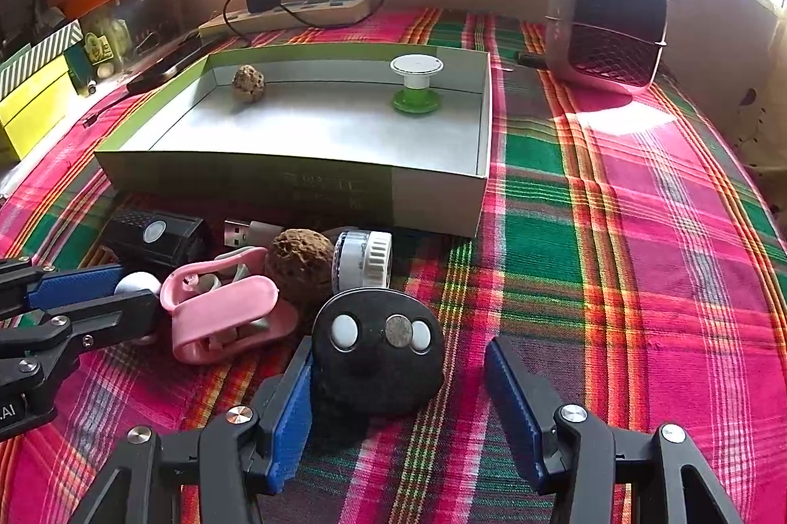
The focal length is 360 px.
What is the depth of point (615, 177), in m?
0.19
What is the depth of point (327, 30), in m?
0.37
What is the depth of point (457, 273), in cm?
14.8
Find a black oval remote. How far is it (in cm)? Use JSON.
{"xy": [379, 359], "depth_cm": 10.8}
